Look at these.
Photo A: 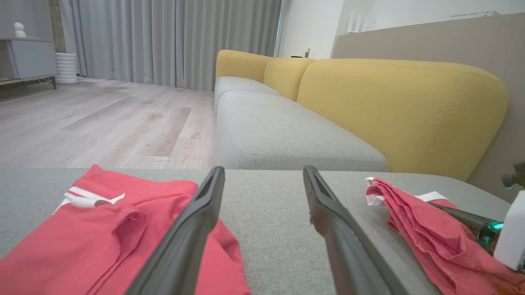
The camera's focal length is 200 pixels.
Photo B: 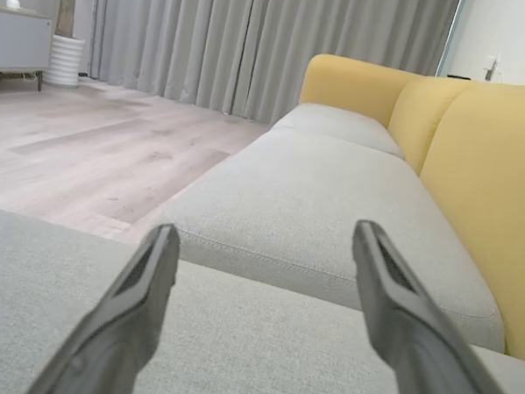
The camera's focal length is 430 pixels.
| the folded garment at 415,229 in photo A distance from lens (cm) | 21 |
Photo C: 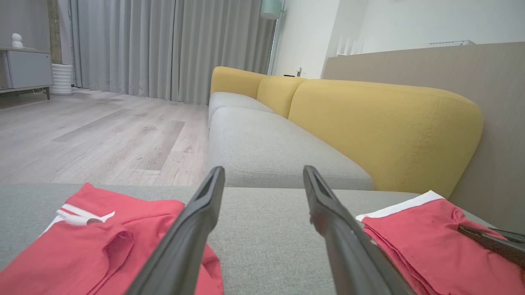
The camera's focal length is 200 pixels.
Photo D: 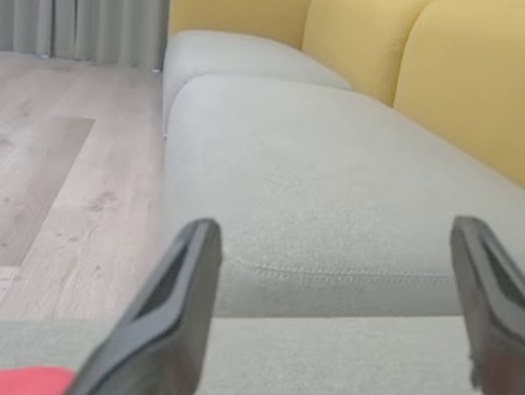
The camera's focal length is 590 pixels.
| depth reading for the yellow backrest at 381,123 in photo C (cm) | 77 |
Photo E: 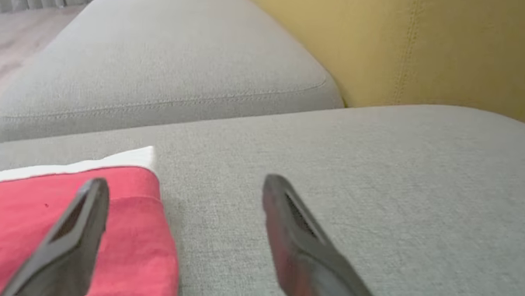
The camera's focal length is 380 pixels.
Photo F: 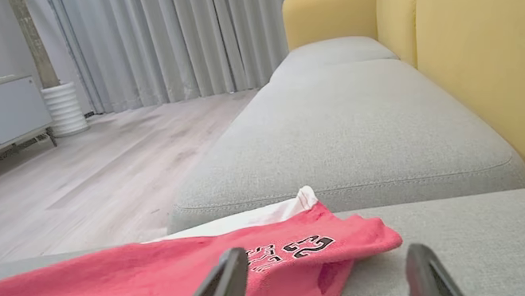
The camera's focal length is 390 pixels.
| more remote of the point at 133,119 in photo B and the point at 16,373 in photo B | point at 133,119 in photo B |
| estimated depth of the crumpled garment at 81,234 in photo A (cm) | 16 |
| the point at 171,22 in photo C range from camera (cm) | 291 |
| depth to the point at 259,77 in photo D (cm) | 149 |
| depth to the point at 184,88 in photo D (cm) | 146 |
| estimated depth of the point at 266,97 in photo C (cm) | 222 |
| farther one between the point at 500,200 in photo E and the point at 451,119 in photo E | point at 451,119 in photo E |
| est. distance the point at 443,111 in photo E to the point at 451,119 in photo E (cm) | 4 |
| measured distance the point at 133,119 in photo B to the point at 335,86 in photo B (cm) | 132 |
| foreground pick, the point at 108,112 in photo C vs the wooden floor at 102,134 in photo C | wooden floor at 102,134 in photo C |
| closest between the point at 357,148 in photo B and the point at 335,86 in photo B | point at 357,148 in photo B |
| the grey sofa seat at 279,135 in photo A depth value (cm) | 64 |
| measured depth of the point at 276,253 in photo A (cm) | 20 |
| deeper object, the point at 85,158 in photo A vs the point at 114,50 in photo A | point at 114,50 in photo A |
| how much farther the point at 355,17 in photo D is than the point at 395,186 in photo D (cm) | 124 |
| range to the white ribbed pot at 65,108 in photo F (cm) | 326 |
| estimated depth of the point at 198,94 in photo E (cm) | 55 |
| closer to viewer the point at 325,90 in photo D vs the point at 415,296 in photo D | point at 415,296 in photo D |
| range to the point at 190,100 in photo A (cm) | 251 |
